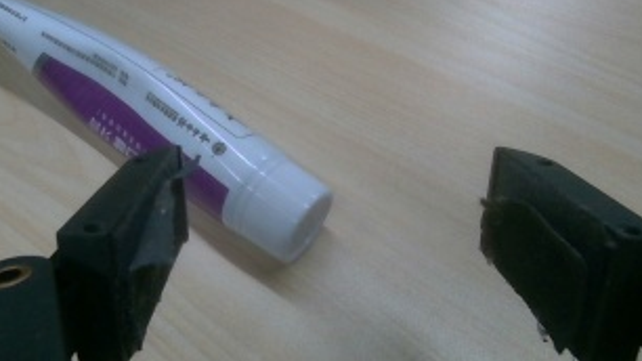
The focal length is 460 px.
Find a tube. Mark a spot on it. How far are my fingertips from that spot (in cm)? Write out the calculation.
Where the fingertips would meet: pixel (328, 177), depth ≈ 11.2 cm
Tube: pixel (131, 99), depth ≈ 16.0 cm
Ahead = object depth − fingertip depth = 16.0 − 11.2 = 4.8 cm
Right of the fingertips ≈ -6.6 cm
Down from the fingertips ≈ -2.4 cm
Distance = √(ahead² + right² + down²) = √(4.8² + (-6.6)² + (-2.4)²) = 8.5 cm
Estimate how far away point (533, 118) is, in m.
0.188
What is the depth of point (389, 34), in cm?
22.1
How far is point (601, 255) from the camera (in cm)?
6.6
